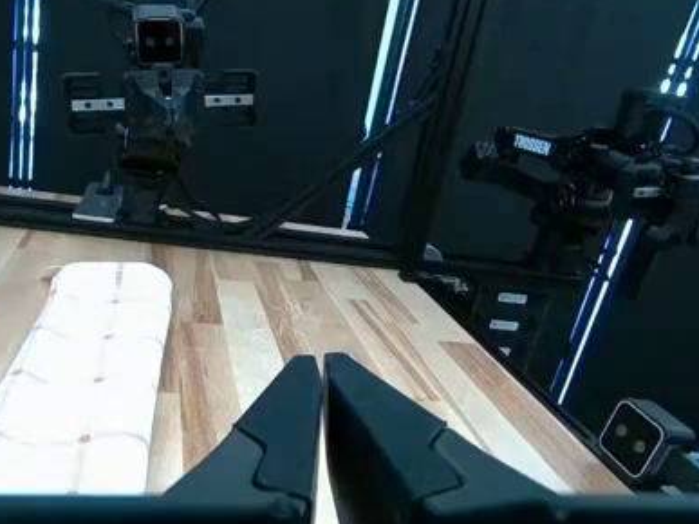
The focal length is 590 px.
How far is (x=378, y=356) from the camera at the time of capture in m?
0.536

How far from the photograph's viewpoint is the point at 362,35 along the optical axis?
111.2 centimetres

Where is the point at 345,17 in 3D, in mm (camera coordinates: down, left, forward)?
(-448, 10, 1094)

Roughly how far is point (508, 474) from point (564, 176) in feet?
2.492

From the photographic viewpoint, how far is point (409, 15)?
1.122 meters

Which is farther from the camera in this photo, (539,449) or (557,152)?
(557,152)

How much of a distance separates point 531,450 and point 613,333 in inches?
46.90

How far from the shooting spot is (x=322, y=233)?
81.5 cm

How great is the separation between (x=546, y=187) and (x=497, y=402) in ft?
1.252

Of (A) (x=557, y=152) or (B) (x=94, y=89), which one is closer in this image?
(B) (x=94, y=89)

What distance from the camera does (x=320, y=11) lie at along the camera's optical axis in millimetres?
1080

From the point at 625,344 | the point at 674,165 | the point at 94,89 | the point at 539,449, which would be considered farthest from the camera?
the point at 625,344

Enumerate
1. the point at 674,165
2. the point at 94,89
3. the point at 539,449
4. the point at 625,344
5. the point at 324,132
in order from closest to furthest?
the point at 539,449, the point at 94,89, the point at 674,165, the point at 324,132, the point at 625,344

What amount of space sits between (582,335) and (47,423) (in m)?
1.362

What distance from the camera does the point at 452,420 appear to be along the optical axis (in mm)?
459

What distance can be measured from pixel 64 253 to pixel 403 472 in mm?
635

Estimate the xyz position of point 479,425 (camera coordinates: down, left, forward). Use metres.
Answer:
(0.126, -0.098, 0.460)

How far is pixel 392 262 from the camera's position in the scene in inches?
30.99

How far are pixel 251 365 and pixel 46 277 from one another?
0.810 feet

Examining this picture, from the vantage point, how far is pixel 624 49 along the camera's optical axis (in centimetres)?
122.1

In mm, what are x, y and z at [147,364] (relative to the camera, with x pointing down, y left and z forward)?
(76, 151, 419)

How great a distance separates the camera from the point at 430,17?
3.712 feet

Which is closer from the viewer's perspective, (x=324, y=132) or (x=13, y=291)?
(x=13, y=291)
